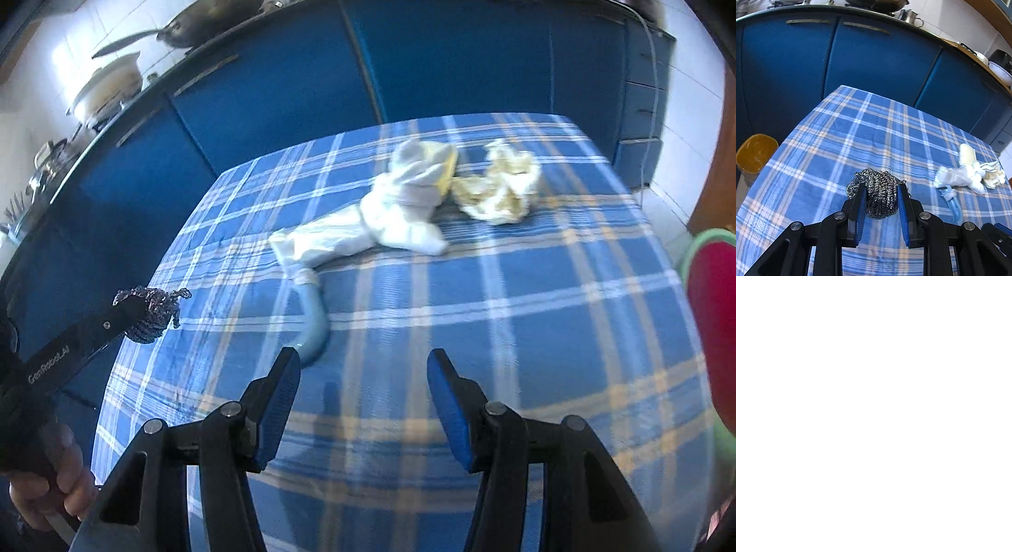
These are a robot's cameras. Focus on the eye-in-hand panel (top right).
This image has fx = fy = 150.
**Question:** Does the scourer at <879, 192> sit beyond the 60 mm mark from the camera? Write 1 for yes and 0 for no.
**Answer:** 1

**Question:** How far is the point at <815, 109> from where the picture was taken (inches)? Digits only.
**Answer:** 11.3

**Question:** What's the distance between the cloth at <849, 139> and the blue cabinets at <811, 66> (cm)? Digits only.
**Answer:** 35.5

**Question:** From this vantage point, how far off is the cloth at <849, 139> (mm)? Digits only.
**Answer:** 246

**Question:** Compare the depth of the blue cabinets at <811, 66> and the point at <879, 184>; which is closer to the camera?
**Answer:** point at <879, 184>

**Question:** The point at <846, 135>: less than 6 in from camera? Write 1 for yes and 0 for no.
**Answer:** 0

